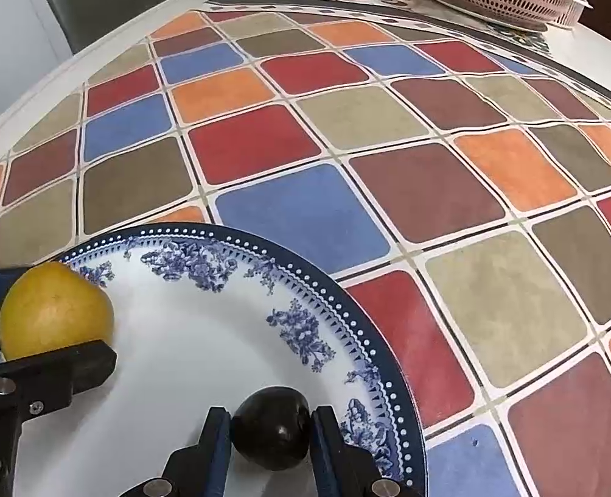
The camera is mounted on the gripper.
Is the plate seen at (202, 257) or the small dark plum seen at (272, 427) the nearer one?
Depth-wise, of the plate seen at (202, 257) and the small dark plum seen at (272, 427), the nearer is the small dark plum.

What's the camera's distance to point (414, 228)?
Looking through the camera, point (414, 228) is about 17.7 cm away.

what depth is point (185, 432) at
The estimated depth of point (185, 432) from the camera is 11.9 cm.

please estimate depth for point (42, 366)
The distance from the camera to point (42, 366) is 8.7 cm.

Depth reading at point (509, 107)?
In camera coordinates, point (509, 107) has a depth of 25.4 cm.

Depth to point (400, 245), please.
Seen from the camera, point (400, 245) lies at a depth of 17.1 cm.

Of point (81, 491) and point (213, 30), which sits deeper in the scene?
Looking at point (81, 491) and point (213, 30), the one further back is point (213, 30).

how far away is the plate seen at (202, 257) from the small dark plum seen at (272, 427)
The distance of the small dark plum seen at (272, 427) from the plate seen at (202, 257) is about 8.0 cm.

